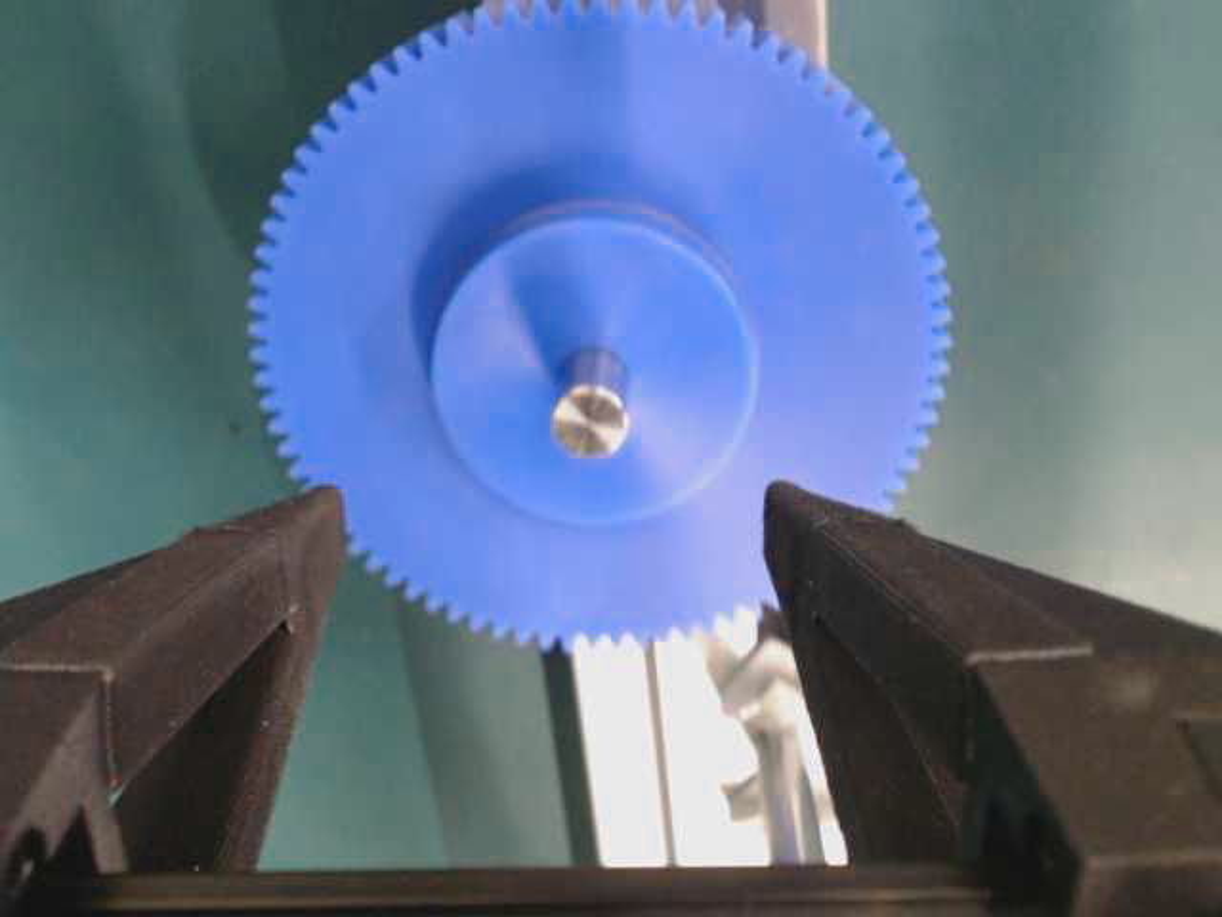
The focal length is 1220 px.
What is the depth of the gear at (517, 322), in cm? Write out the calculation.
Actual span ≈ 12.4 cm
Edge pixels: (254, 322), (948, 322)
Apparent span = 948 − 254 = 694 px
Depth = focal length × actual span ÷ apparent span = 1220 × 12.4 ÷ 694 = 21.8 cm
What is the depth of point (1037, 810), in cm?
8.7
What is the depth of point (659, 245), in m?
0.20
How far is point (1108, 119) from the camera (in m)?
0.25
